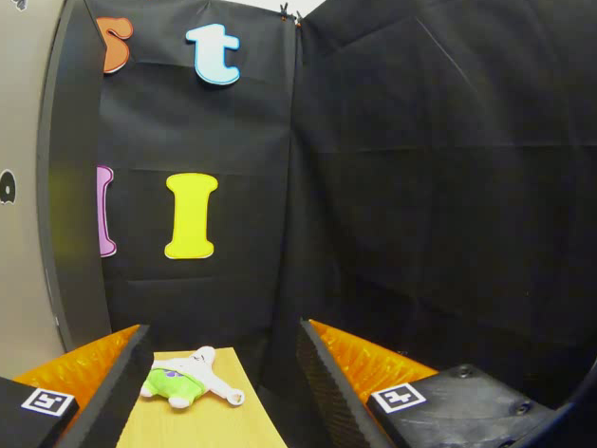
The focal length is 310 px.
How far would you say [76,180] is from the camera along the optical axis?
424 millimetres

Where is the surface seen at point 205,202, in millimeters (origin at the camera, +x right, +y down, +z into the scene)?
(-303, -77, 959)

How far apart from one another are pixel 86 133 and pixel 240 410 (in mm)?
766

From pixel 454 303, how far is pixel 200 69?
1040 mm

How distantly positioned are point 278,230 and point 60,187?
834 mm

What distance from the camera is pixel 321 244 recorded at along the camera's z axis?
0.97m

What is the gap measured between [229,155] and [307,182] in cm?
28.7

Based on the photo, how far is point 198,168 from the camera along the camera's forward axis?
3.032ft

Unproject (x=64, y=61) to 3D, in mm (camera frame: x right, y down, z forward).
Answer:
(-332, -272, 285)

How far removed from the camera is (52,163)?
30.9 cm

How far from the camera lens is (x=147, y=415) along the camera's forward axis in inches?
18.93

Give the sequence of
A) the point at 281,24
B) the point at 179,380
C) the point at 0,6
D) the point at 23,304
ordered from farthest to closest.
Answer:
the point at 281,24 > the point at 179,380 > the point at 23,304 > the point at 0,6

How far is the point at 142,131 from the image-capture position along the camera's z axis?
797 mm

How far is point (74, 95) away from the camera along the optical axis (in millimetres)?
363

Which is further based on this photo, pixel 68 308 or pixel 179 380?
pixel 179 380

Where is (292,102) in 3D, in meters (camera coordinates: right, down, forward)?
(-0.003, -0.520, 1.076)

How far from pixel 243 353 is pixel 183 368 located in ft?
2.02

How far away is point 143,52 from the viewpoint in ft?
2.40

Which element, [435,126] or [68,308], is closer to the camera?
[68,308]

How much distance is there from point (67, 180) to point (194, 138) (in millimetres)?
569

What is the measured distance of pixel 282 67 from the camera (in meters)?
1.03

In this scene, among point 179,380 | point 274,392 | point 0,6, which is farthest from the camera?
point 274,392

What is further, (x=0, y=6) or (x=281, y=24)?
(x=281, y=24)
